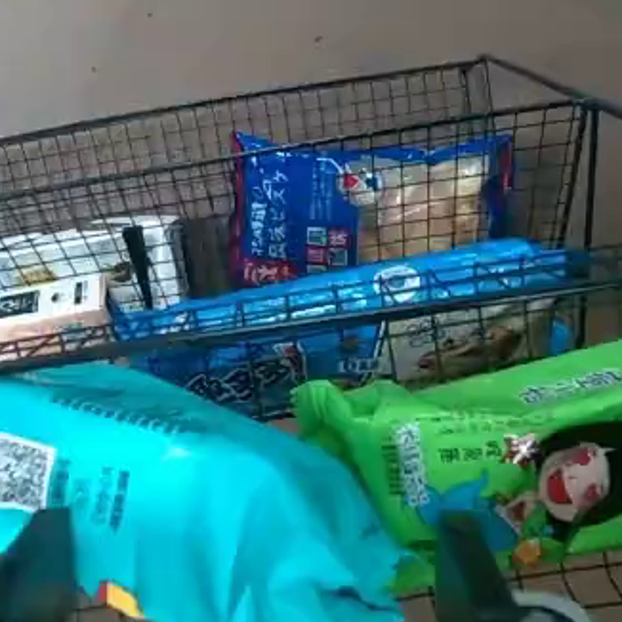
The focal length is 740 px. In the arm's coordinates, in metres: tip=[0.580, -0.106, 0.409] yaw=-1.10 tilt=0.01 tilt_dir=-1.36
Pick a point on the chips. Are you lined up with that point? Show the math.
Chips: pixel (145, 504)
Spot straight below the gripper: (259, 527)
Error right in the picture: about -0.022 m
Error up in the picture: about 0.007 m
Picture right, in the arm's axes = (cos(yaw), sin(yaw)) = (cos(-1.10), sin(-1.10)) = (0.454, -0.891)
Picture up, in the arm's axes = (-sin(yaw), cos(yaw)) = (0.891, 0.454)
Move = error right * picture right + error up * picture up = -0.022 * (0.454, -0.891) + 0.007 * (0.891, 0.454) = (-0.004, 0.023) m
Goal = tip + move = (0.580, -0.106) + (-0.004, 0.023) = (0.576, -0.083) m
Length of the move = sqrt((-0.004)^2 + 0.023^2) = 0.023 m
Lined up (within 0.02 m)? 0.023 >= 0.02, so no
